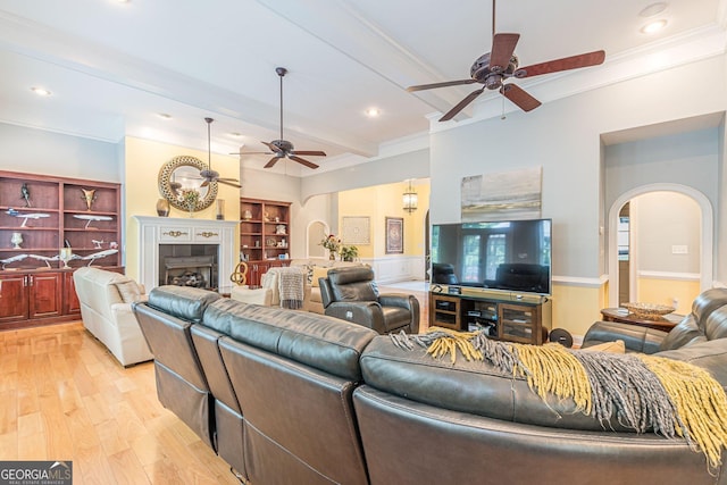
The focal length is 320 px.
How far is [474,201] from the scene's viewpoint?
449 cm

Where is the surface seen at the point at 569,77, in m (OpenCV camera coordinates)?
(2.37, -1.89, 3.73)

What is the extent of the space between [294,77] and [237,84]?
0.75 metres

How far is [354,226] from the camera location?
30.2ft

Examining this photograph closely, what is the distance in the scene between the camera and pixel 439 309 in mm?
4359

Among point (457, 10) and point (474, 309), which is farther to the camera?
point (474, 309)

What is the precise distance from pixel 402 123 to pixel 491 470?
523 centimetres

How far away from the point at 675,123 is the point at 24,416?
6132mm

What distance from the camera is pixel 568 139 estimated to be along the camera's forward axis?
12.5 ft

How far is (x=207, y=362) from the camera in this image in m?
1.63

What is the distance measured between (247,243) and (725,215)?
7583mm

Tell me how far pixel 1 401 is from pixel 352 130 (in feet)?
17.1

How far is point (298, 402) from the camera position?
1.13 meters

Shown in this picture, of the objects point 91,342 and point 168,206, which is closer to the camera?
point 91,342

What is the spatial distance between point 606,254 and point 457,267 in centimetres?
183

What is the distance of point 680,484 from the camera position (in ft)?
2.29

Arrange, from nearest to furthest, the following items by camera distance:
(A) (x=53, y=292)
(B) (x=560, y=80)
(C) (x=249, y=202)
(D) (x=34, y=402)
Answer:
1. (D) (x=34, y=402)
2. (B) (x=560, y=80)
3. (A) (x=53, y=292)
4. (C) (x=249, y=202)

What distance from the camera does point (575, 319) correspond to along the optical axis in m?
3.84

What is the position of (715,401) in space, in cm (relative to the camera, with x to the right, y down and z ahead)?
(79, 36, 73)

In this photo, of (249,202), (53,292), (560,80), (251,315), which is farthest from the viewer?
(249,202)

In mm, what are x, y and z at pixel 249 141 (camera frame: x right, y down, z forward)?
(-2202, -1950, 6258)

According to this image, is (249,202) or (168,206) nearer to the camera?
(168,206)

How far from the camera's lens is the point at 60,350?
12.0ft
